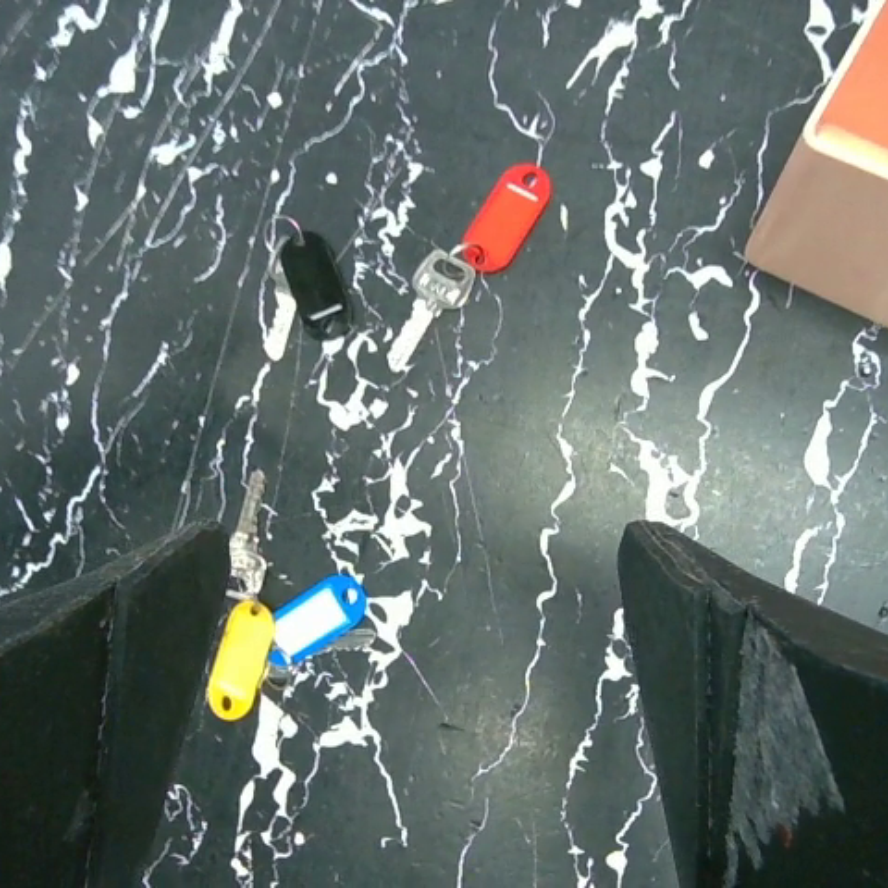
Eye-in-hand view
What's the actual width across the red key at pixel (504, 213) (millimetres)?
22 millimetres
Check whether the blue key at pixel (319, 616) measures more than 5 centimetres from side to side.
no
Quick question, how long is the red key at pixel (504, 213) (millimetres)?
48 millimetres
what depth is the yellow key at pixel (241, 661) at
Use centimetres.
29.1 centimetres
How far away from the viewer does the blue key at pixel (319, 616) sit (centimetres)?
28.9 centimetres
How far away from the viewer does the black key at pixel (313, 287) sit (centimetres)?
30.4 centimetres
